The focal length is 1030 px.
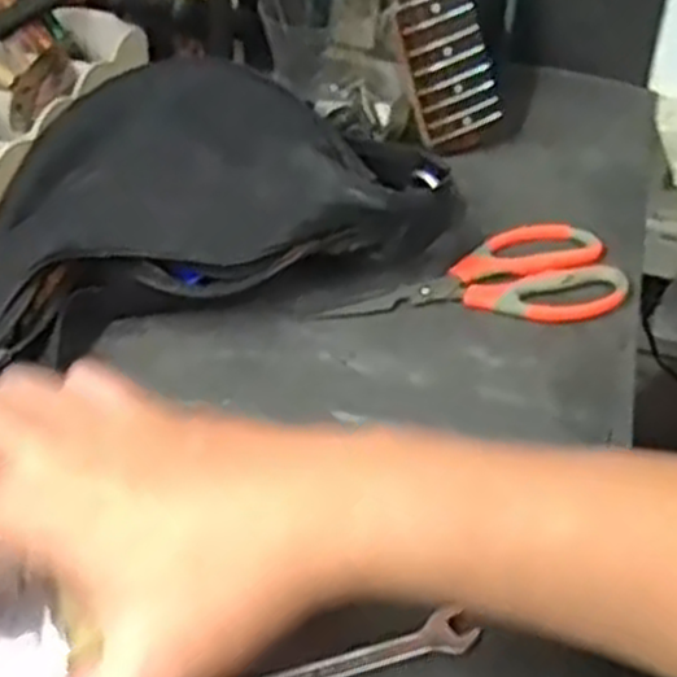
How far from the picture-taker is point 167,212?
0.589 meters

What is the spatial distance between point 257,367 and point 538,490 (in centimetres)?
25.2

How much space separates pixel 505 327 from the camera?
1.974 ft

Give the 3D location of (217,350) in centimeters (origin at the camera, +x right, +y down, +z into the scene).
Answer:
(-6.9, 0.7, 58.7)

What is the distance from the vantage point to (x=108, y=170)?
2.004 feet

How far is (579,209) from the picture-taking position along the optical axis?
0.703 meters

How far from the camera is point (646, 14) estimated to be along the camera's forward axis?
807 millimetres

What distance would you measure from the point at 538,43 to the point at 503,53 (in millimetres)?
35

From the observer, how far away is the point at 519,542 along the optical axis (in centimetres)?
35.5

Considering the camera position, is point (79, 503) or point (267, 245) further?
point (267, 245)

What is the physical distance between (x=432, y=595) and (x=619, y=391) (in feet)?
0.825

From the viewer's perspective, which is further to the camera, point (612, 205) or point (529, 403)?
point (612, 205)

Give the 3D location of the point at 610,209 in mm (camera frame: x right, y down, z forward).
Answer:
(185, -88, 694)

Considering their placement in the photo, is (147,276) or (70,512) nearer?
(70,512)

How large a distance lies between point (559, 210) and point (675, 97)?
20.1 cm

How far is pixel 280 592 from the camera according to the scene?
13.58 inches

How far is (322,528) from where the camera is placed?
1.138 ft

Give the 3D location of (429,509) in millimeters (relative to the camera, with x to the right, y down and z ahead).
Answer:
(31, 59, 352)

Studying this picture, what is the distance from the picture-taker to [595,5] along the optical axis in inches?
31.57

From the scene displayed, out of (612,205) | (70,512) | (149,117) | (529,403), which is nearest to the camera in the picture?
(70,512)

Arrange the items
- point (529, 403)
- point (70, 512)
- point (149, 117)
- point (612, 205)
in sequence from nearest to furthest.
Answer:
point (70, 512)
point (529, 403)
point (149, 117)
point (612, 205)

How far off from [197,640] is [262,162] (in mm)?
323

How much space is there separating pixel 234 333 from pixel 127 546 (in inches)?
10.09
